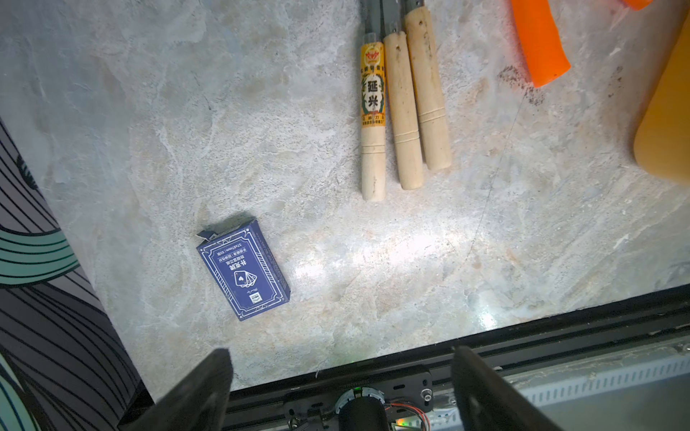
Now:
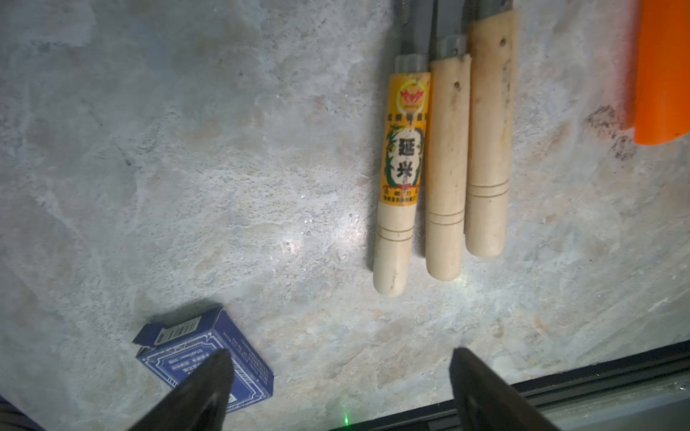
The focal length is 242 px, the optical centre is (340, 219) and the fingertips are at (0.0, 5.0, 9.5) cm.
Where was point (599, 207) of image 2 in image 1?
[530, 142]
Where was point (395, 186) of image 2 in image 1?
[368, 113]
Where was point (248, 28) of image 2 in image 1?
[281, 29]
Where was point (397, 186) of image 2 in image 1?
[369, 113]
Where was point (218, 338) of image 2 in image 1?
[253, 235]
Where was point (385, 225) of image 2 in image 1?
[365, 143]
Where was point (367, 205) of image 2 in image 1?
[355, 139]
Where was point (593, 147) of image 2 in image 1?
[510, 95]
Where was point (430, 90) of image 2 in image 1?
[384, 53]
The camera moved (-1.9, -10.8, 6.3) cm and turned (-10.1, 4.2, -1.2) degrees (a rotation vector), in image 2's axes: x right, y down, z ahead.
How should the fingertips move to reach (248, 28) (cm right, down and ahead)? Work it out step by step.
Same point in image 1: (281, 29)
Lens distortion: small, but non-square pixels can throw off triangulation
Depth by eye ≈ 11.4 cm
Right of the camera ≈ -4.3 cm
Down from the camera ≈ -8.4 cm
From the fingertips = (right, down, depth) - fingertips = (-4.3, -8.4, 11.4) - (0.0, 5.0, 9.5) = (-4.3, -13.4, 1.9) cm
Is that point where the fingertips would close? no
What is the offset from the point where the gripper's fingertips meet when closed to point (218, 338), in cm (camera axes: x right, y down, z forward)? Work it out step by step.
Same point in image 1: (253, 235)
Lens distortion: small
Without the rotation = (253, 235) rotated by (10.1, -4.2, 1.2) degrees = (232, 190)
Parallax in y = 190 - 338 = -148 px
Pixels from centre = 190 - 219 = -29 px
Depth = (focal length × move down - pixels from centre × move ahead) / parallax = (242 × (-10.8) - (-29) × 6.3) / (-148) = (-2613.6 - (-182.7)) / (-148) = -2430.9 / (-148) = 16.4 cm
Right of the camera ≈ -8.3 cm
Down from the camera ≈ 7.5 cm
From the fingertips = (right, down, depth) - fingertips = (-8.3, 7.5, 16.4) - (0.0, 5.0, 9.5) = (-8.3, 2.5, 6.9) cm
Is that point where the fingertips would close? no
